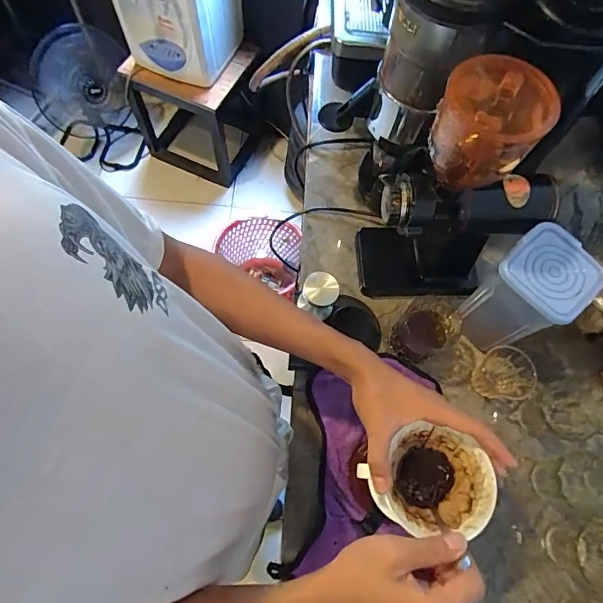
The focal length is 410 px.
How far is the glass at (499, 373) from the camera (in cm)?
61.3
